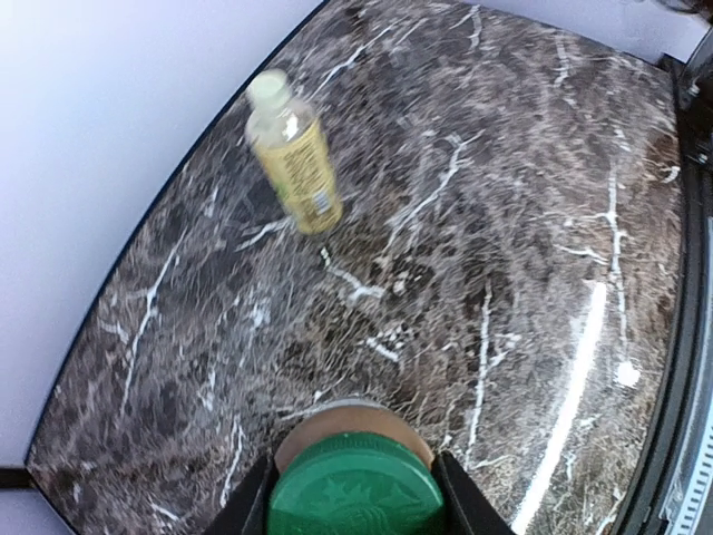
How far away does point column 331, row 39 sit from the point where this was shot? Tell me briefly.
Its depth is about 61.0 centimeters.
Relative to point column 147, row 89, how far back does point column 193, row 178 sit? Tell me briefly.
My estimate is 7.6 centimeters.
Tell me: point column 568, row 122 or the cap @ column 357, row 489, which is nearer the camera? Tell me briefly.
The cap @ column 357, row 489 is nearer.
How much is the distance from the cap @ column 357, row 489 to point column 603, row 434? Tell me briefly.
It comes to 38.3 centimeters.
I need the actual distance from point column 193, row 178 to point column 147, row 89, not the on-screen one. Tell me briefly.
approx 15.1 centimeters
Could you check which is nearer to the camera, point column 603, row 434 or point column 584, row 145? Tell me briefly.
The nearer one is point column 603, row 434.
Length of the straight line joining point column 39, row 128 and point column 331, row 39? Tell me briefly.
I get 50.5 centimeters.
